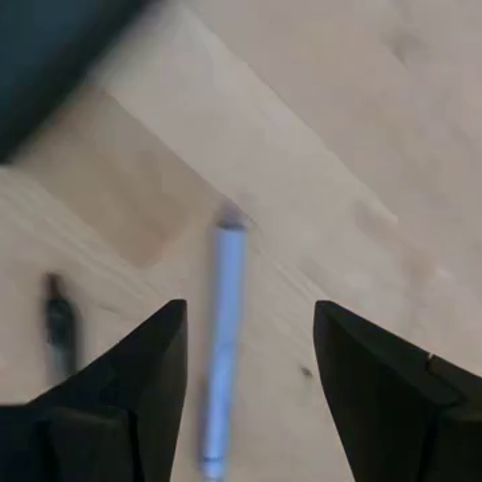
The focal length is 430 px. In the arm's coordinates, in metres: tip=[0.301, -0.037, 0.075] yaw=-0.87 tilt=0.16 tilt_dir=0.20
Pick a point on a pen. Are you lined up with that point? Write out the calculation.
Pen: at (221, 342)
Where the gripper would land: (215, 243)
Gap right in the picture ≈ 0.004 m
Gap up in the picture ≈ -0.048 m
Picture right, in the arm's axes = (cos(yaw), sin(yaw)) = (cos(-0.87), sin(-0.87)) = (0.645, -0.764)
Picture up, in the arm's axes = (-sin(yaw), cos(yaw)) = (0.764, 0.645)
Move = gap right × picture right + gap up × picture up = 0.004 × (0.645, -0.764) + (-0.048) × (0.764, 0.645) = (-0.034, -0.034) m
Target = tip + move = (0.301, -0.037) + (-0.034, -0.034) = (0.267, -0.071) m
Length of the move = √((-0.034)² + (-0.034)²) = 0.048 m
Lined up (within 0.02 m)? 0.048 ≥ 0.02, so no
